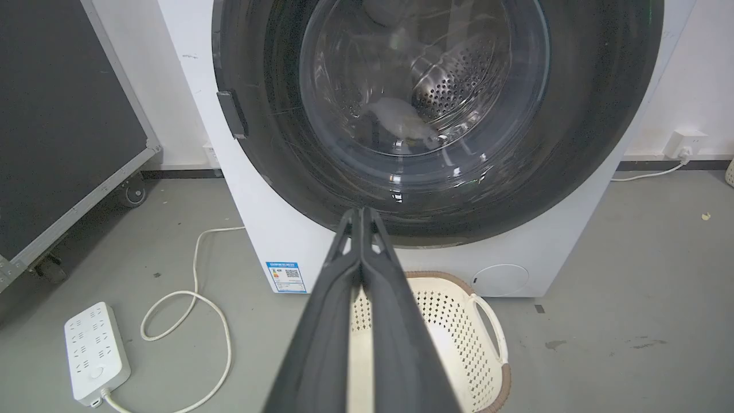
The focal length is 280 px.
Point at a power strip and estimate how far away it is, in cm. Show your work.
Location: (94, 350)
Edges: (68, 363), (123, 346)
Size in the image = sqrt((123 - 68)^2 + (363 - 346)^2) = 58 px
Physical size ≈ 11.7 cm
Distance from the camera = focal length * physical size / size in the image = 280 * 11.7 / 58 = 56.5 cm
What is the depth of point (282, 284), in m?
0.625
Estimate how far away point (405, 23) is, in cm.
34.1
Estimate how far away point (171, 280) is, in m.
0.744
